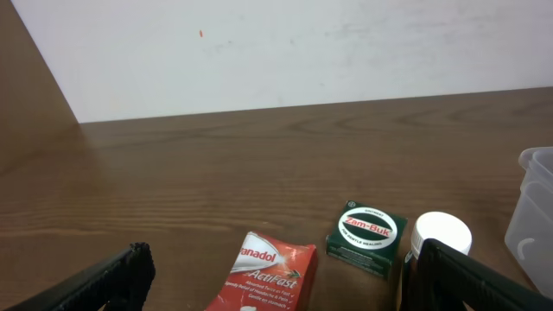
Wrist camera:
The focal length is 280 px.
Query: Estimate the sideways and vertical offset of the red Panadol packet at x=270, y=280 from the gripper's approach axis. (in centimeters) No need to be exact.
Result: 1 left, then 12 down
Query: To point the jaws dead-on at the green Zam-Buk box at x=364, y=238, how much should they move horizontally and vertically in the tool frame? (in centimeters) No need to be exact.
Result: 8 right, then 12 down
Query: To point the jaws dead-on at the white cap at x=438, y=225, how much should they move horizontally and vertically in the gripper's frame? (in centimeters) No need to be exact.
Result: 10 right, then 4 down
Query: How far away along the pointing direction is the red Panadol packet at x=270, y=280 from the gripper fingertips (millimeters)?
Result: 90
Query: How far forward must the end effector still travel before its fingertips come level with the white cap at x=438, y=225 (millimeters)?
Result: 61
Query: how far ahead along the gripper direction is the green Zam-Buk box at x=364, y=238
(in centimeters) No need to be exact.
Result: 13
